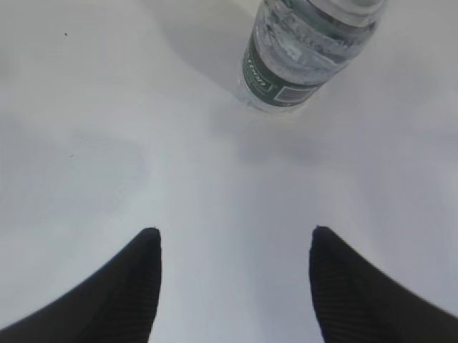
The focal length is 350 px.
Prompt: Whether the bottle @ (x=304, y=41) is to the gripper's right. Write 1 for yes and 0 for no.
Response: 1

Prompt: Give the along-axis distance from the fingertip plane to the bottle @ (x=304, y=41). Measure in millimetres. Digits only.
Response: 70

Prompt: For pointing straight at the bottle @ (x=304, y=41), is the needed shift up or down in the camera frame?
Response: up

